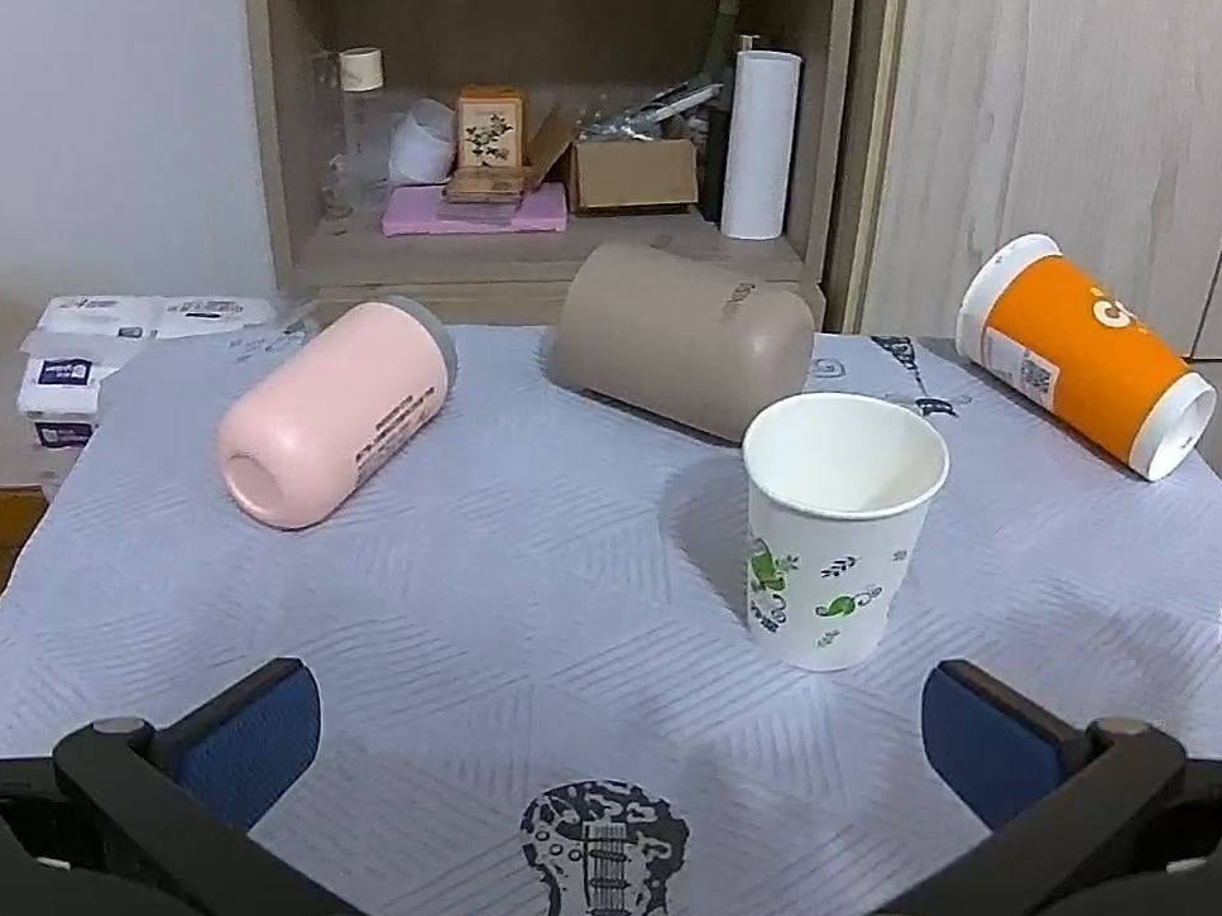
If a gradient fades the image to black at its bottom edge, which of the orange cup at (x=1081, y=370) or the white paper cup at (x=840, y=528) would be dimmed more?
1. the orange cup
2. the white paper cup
2

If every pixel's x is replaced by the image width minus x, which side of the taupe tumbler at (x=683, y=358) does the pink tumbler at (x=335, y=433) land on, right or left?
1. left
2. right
2

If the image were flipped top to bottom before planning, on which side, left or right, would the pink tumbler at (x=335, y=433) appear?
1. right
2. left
2

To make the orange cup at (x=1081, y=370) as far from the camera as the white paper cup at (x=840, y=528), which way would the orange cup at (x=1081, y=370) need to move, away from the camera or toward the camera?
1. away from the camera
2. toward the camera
2

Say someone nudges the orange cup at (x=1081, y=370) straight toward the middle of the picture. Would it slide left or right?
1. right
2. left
2

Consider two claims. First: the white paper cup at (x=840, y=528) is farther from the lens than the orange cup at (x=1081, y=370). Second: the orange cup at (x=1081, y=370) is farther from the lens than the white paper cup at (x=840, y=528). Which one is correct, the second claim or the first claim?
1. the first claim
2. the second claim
2

